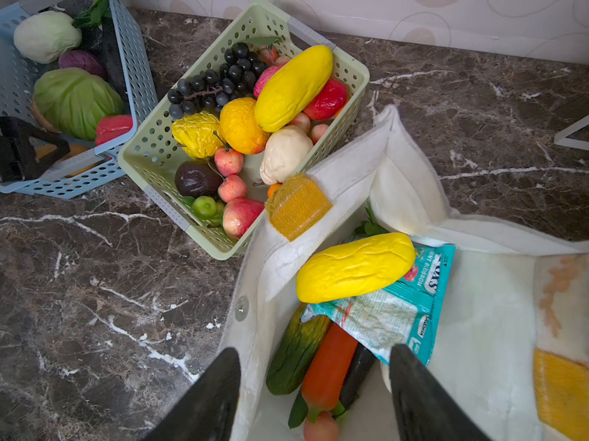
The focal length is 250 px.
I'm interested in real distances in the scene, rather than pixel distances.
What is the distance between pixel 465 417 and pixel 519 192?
0.40 metres

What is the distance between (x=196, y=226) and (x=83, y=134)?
0.820ft

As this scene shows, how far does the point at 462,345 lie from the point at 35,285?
1.985 ft

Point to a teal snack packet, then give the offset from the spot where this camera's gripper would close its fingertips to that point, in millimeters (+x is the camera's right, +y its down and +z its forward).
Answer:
(390, 317), offset (87, 39, 140)

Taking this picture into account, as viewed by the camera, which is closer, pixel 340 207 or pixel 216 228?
pixel 340 207

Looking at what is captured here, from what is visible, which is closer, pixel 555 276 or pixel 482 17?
pixel 555 276

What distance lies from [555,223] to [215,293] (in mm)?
493

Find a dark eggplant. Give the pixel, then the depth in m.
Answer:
[356, 370], 0.293 m

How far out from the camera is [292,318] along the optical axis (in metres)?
0.31

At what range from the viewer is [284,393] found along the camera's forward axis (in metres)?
0.28

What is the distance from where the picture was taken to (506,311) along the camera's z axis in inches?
6.46

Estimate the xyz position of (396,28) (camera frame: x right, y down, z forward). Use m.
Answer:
(0.173, -0.304, 0.401)

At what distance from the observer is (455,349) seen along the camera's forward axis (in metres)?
0.23

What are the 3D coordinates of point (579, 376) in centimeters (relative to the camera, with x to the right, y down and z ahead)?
(14.8, 7.6, 11.5)

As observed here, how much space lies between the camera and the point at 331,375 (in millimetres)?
269

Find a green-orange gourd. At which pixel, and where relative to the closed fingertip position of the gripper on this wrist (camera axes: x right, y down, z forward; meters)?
(299, 355), offset (-0.001, 0.095, 0.190)

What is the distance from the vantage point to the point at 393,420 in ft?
0.82

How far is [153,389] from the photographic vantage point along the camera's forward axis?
1.213 feet

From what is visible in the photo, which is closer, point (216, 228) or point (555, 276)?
point (555, 276)

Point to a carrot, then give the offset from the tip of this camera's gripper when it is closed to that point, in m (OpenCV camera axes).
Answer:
(330, 366), offset (0.033, 0.103, 0.178)

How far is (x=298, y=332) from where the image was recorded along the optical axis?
294mm
